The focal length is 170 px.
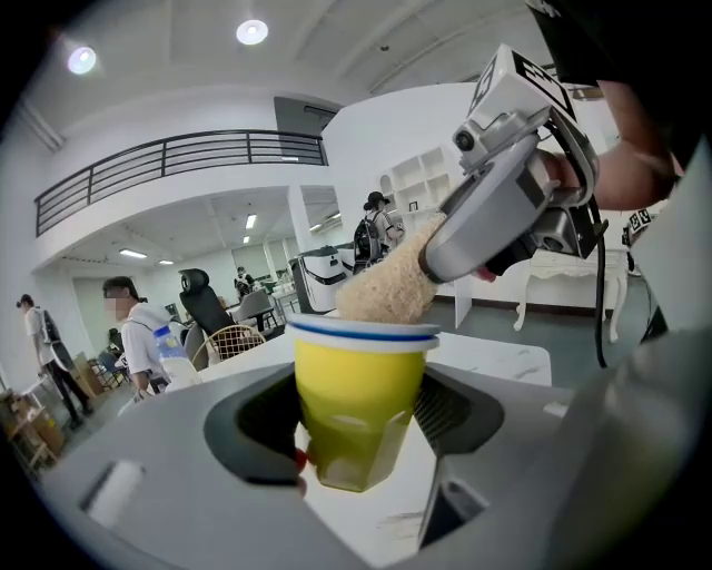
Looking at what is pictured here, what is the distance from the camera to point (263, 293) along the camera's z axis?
1.780 m

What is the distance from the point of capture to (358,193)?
2.703 m

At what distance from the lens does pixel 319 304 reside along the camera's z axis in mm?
2233

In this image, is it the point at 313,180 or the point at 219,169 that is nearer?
the point at 219,169

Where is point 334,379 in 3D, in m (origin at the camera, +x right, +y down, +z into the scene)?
(-0.008, 0.041, 0.064)

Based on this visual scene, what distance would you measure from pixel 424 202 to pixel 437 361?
6.969 feet

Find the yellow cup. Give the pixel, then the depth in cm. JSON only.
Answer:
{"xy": [361, 390], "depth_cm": 6.3}

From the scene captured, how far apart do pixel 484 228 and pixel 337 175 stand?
3.622 meters

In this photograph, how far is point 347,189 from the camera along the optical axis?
289.6 centimetres

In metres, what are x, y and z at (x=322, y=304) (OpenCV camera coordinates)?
(-0.438, 0.306, 2.228)

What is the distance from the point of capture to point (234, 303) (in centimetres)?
516.4

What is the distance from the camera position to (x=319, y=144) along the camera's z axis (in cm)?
312.8

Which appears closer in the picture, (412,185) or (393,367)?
(393,367)

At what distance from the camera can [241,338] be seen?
2.687 ft

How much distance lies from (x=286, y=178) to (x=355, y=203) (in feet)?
4.389

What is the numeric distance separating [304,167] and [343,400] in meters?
3.658

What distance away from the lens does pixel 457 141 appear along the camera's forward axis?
102 mm

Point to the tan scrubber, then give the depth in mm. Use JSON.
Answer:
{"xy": [389, 292], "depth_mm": 82}
